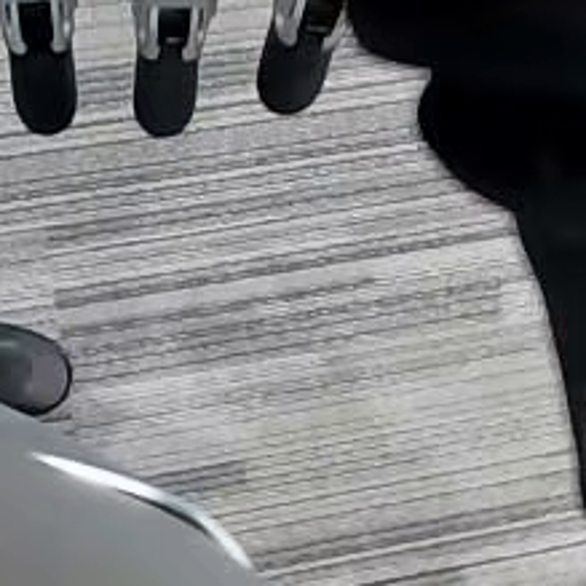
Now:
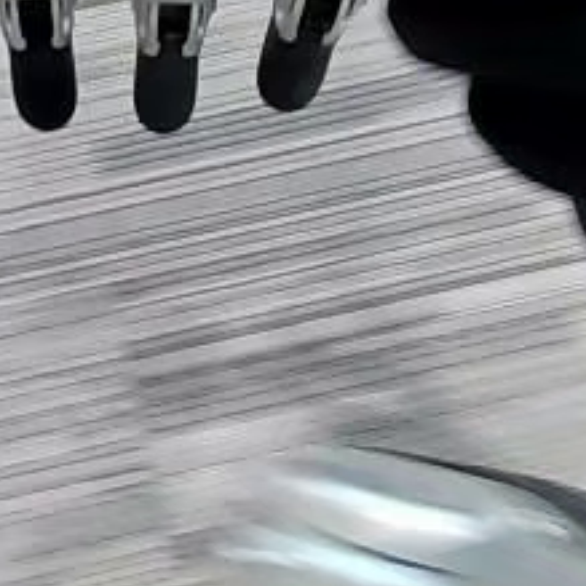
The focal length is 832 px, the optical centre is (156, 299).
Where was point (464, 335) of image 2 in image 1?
[390, 303]
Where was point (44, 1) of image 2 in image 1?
on the gripper
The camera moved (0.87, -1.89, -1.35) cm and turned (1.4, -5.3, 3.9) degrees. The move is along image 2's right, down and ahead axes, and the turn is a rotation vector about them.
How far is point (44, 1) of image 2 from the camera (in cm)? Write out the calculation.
In image 1: it moves with the camera, so can't triangulate
Depth ≈ 16.8 cm
